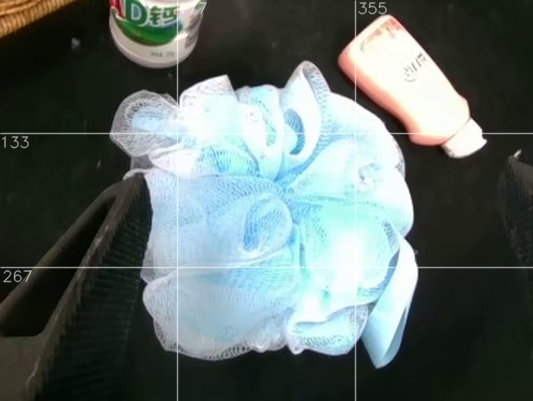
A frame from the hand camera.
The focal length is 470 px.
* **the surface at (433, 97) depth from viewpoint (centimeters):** 31
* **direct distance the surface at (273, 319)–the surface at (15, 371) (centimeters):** 13
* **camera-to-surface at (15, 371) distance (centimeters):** 7
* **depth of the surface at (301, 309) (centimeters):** 19
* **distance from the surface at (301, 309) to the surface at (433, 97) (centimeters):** 19
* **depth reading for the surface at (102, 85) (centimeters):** 28
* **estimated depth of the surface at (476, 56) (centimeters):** 38
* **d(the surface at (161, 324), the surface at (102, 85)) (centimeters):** 16
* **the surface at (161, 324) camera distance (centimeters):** 19
